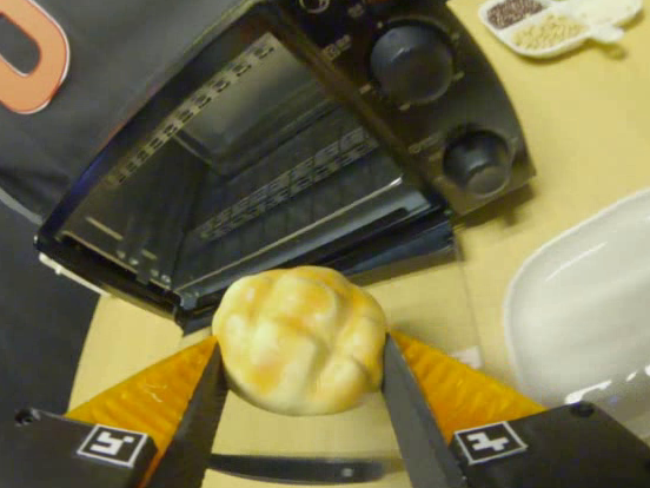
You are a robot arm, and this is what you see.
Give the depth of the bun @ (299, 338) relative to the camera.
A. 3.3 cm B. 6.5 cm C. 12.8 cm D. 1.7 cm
C. 12.8 cm
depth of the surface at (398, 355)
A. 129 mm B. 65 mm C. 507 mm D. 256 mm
A. 129 mm
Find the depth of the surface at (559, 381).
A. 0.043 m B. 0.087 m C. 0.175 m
C. 0.175 m
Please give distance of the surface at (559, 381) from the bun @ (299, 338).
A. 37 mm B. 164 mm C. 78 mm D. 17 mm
B. 164 mm
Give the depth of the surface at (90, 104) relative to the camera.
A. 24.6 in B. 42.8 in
A. 24.6 in
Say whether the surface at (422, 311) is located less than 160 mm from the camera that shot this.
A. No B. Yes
A. No
